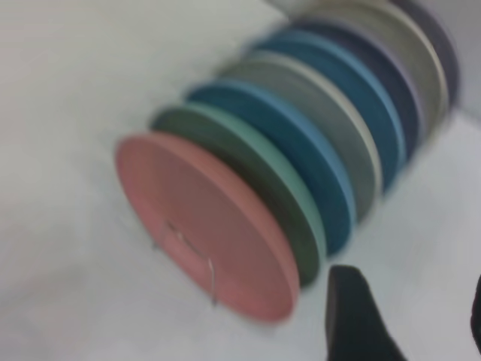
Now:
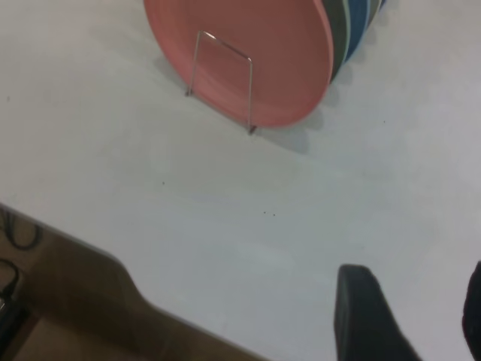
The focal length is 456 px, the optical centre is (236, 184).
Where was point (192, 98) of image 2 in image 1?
[159, 251]
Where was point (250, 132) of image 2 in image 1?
[214, 303]
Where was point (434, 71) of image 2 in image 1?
[426, 250]
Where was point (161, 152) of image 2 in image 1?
[112, 317]
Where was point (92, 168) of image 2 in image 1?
[34, 329]
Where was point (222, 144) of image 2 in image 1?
[180, 314]
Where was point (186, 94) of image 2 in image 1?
[153, 246]
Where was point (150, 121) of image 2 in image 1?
[108, 276]
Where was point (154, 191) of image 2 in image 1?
out of view
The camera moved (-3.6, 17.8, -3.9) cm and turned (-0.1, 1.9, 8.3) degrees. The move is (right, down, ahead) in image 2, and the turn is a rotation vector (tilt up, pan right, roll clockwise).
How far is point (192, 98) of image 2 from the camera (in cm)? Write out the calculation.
In image 1: (159, 251)
Lens distortion: small
With the camera's turn undone = (159, 251) rotated by (0.1, -1.9, -8.3) degrees = (154, 262)
Parallax in y = 262 - 98 = 164 px
Pixels from centre = 262 - 184 = 78 px
Depth = (focal length × move down - pixels from centre × move ahead) / parallax = (456 × 17.8 - 78 × (-3.9)) / 164 = (8116.8 - (-304.2)) / 164 = 8421 / 164 = 51.3 cm
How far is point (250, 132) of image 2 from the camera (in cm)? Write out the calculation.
In image 1: (214, 303)
Lens distortion: small
With the camera's turn undone = (214, 303) rotated by (0.1, -1.9, -8.3) degrees = (216, 305)
Parallax in y = 305 - 132 = 173 px
Pixels from centre = 305 - 184 = 121 px
Depth = (focal length × move down - pixels from centre × move ahead) / parallax = (456 × 17.8 - 121 × (-3.9)) / 173 = (8116.8 - (-471.9)) / 173 = 8588.7 / 173 = 49.6 cm
